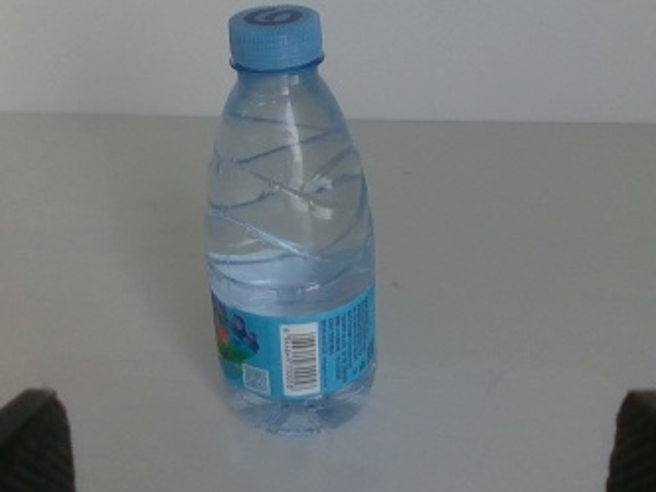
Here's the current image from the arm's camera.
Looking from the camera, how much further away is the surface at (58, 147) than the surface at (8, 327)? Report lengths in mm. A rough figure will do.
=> 197
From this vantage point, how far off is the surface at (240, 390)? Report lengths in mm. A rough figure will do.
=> 353
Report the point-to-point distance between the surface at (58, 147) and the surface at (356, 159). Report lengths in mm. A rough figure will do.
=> 363
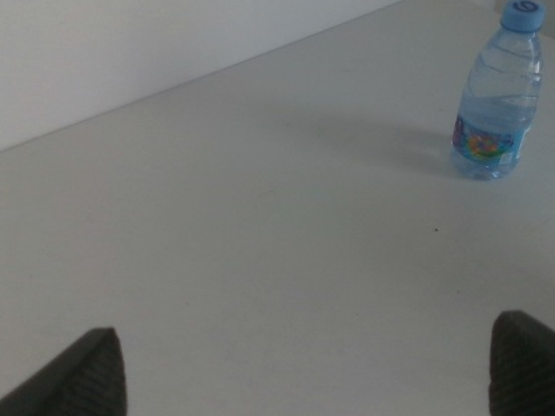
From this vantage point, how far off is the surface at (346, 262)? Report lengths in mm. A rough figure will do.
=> 503
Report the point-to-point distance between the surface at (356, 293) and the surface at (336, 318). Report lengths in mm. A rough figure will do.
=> 29
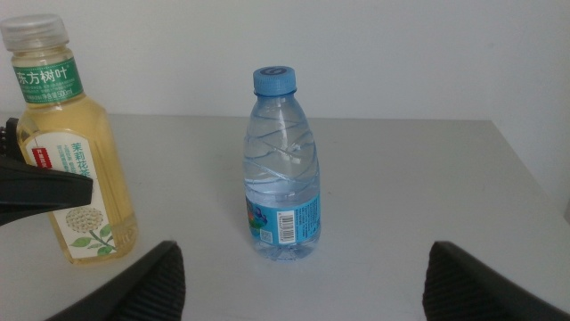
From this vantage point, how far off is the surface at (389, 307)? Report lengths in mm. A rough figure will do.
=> 306
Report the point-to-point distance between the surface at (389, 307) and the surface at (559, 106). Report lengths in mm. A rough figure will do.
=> 476
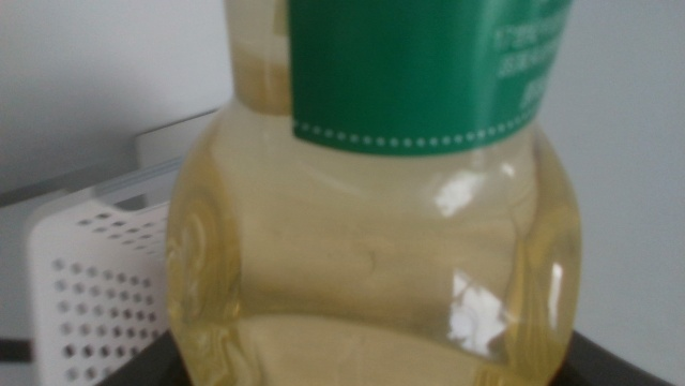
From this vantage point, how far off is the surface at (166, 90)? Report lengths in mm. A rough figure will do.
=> 456
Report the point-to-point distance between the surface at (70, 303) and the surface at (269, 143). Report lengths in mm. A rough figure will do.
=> 188
